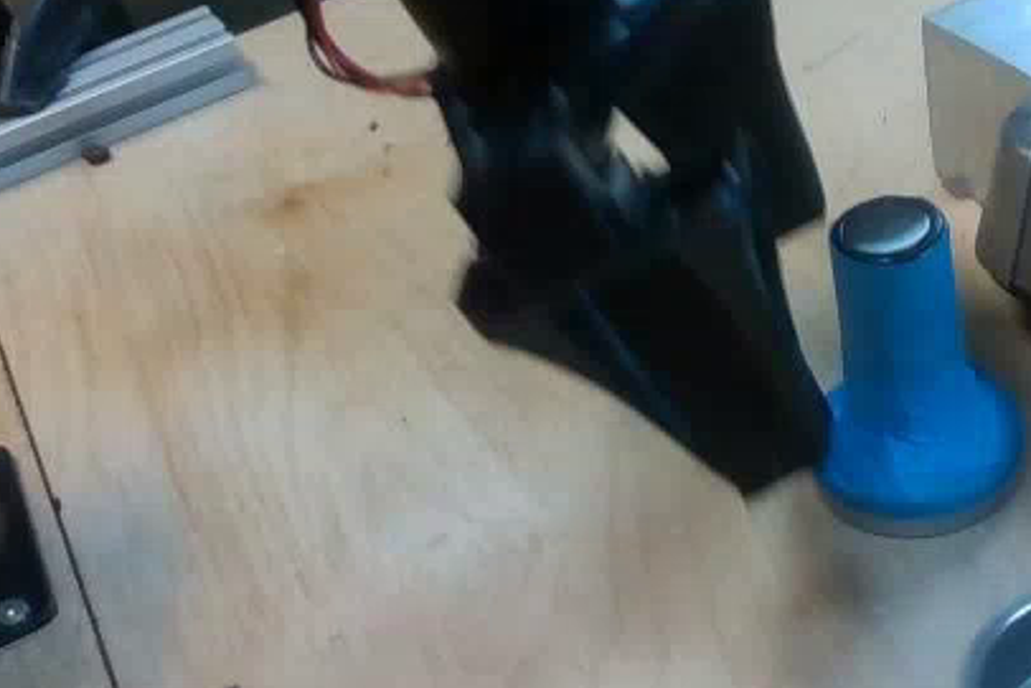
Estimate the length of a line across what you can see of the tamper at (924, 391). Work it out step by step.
Real size ≈ 7.5 cm
Endpoints: (918, 535), (932, 203)
Apparent size = √((932 − 918)² + (535 − 203)²) = 332 px
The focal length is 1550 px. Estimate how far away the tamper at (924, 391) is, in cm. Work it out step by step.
Depth = focal length × real size ÷ apparent size = 1550 × 7.5 ÷ 332 = 35.0 cm
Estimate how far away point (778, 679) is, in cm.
33.1
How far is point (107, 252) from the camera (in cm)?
51.9
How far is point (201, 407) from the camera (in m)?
0.445
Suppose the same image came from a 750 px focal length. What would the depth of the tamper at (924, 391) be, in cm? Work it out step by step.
Depth = focal length × real size ÷ apparent size = 750 × 7.5 ÷ 332 = 16.9 cm
